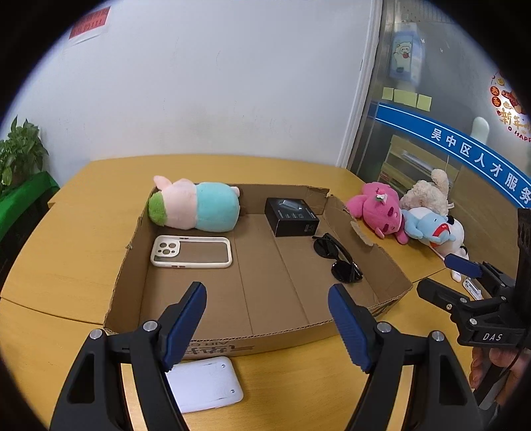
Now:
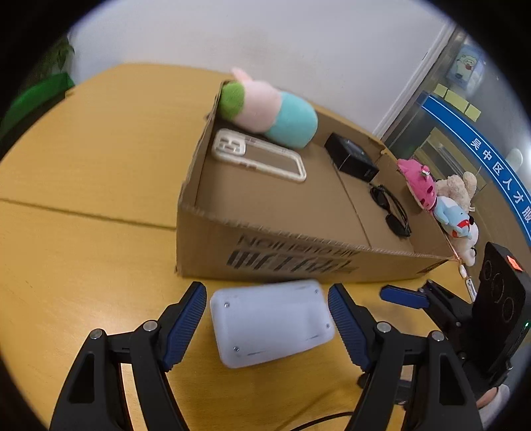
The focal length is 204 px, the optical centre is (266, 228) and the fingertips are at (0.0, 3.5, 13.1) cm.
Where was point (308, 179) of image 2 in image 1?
[238, 260]
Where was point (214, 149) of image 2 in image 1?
[153, 257]
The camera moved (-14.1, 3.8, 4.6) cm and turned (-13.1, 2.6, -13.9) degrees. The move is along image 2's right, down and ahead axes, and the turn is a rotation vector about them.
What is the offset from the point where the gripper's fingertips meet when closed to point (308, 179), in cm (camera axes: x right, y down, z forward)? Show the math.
In image 1: (238, 260)
Lens distortion: small
With the camera's turn undone = (238, 260) rotated by (13.1, -2.6, 13.9) degrees = (227, 205)
Disparity in x = 227 − 308 = -81 px
Pixels from centre = 227 − 266 = -39 px
Depth = (focal length × move right − pixels from centre × move ahead) ÷ disparity = (204 × (-14.1) − (-39) × 4.6) ÷ (-81) = (-2876.4 − (-179.4)) ÷ (-81) = -2697 ÷ (-81) = 33.3 cm
Right of the camera ≈ 7.1 cm
Down from the camera ≈ -8.4 cm
From the fingertips = (right, down, depth) − fingertips = (7.1, -8.4, 33.3) − (0.0, 3.5, 13.1) = (7.1, -11.9, 20.2) cm
Between the fingers? no
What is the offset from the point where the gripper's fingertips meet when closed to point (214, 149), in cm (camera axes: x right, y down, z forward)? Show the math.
In image 1: (153, 257)
Lens distortion: too large to triangulate
Depth by eye ≈ 26.3 cm
Right of the camera ≈ -7.3 cm
Down from the camera ≈ -11.2 cm
From the fingertips = (right, down, depth) − fingertips = (-7.3, -11.2, 26.3) − (0.0, 3.5, 13.1) = (-7.3, -14.7, 13.2) cm
Between the fingers? no
